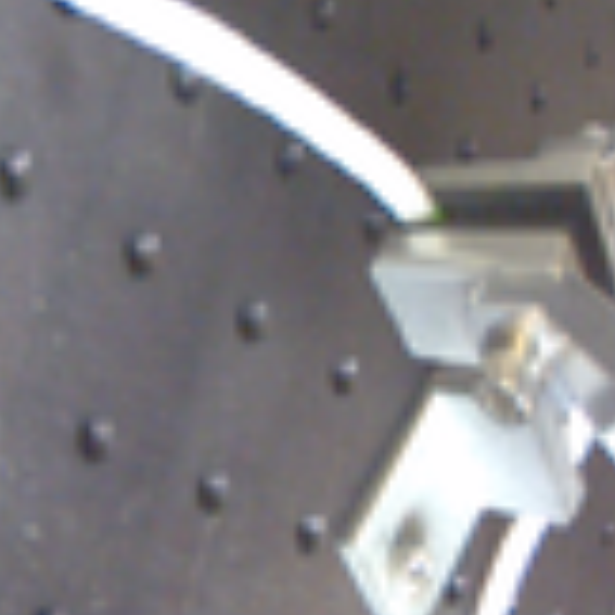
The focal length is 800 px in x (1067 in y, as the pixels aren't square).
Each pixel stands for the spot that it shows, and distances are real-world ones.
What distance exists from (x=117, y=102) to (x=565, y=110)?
0.443 ft

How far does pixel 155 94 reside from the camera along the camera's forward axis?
0.126 metres

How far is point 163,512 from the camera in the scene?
0.128 metres

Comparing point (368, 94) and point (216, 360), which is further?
point (368, 94)

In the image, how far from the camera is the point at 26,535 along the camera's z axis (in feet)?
0.368

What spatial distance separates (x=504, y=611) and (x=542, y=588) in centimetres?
1.8

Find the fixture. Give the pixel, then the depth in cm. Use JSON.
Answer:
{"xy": [444, 504], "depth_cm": 17.2}

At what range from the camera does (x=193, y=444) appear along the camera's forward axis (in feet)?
0.432

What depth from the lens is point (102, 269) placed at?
120 millimetres

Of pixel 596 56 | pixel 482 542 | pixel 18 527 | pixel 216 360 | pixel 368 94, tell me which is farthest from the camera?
pixel 596 56

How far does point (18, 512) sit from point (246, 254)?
0.052 meters

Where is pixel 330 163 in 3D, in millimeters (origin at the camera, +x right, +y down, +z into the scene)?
(4, -21, 152)

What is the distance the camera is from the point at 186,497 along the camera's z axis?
0.430 feet

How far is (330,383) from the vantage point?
0.152 meters

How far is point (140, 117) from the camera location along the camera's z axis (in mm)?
124

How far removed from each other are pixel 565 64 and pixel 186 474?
14.1cm

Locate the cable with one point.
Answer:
(110, 18)

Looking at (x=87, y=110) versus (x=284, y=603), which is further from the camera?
(x=284, y=603)

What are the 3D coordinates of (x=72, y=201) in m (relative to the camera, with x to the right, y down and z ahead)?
(-0.036, -0.012, 0.117)
